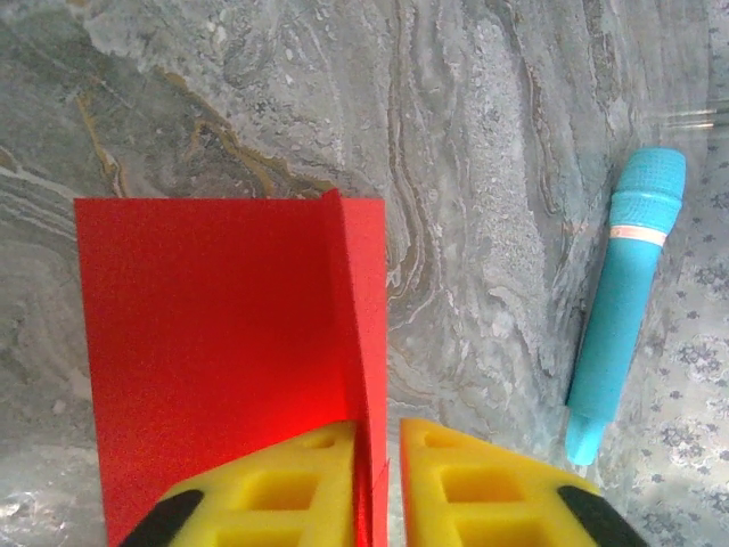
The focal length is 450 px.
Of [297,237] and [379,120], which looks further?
[379,120]

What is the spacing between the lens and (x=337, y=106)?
0.143 metres

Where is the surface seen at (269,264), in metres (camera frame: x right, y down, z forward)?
(-0.026, -0.002, 0.116)

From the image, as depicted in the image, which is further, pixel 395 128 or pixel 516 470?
pixel 395 128

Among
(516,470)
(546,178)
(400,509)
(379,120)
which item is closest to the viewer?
(516,470)

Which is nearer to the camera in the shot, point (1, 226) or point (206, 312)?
point (1, 226)

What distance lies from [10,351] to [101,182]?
4.0 cm

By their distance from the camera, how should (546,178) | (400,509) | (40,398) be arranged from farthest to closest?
(546,178), (400,509), (40,398)

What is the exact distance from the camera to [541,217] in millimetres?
261

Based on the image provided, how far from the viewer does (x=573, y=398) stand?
1.068ft

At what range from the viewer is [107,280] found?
101mm

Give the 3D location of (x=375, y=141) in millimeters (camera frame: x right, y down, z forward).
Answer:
(2, -46, 157)

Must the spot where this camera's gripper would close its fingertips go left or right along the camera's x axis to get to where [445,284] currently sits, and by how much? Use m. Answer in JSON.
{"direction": "right", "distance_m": 0.033}

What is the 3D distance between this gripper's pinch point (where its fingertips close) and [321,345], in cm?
3.7

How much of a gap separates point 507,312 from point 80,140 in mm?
211

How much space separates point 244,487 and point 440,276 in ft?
0.466

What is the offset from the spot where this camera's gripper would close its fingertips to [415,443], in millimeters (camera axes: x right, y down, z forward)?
(6, -6, -16)

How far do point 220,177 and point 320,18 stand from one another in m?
0.059

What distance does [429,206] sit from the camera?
184mm

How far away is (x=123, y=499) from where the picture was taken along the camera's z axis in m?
0.111

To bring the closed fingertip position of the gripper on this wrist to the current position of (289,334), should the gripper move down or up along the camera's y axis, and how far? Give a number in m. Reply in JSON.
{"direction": "up", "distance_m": 0.019}

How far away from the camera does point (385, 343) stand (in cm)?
17.5

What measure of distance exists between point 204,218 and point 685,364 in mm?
703

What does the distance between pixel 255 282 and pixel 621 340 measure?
0.289 metres

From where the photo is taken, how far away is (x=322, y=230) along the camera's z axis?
121 millimetres

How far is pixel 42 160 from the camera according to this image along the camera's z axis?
3.58 inches

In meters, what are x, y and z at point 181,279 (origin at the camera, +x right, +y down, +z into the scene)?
(-0.046, 0.001, 0.109)
